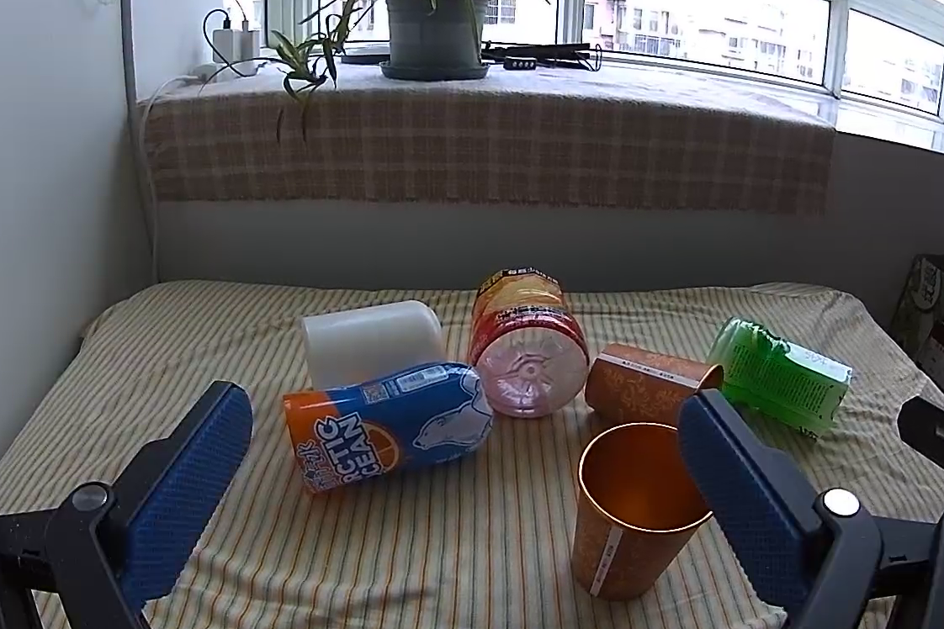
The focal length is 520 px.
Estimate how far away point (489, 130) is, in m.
0.571
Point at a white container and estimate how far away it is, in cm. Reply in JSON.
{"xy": [370, 338], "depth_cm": 34.3}
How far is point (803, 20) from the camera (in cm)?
120.4
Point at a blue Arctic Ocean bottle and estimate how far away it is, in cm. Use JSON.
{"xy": [387, 426], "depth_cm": 28.3}
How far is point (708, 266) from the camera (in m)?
0.633
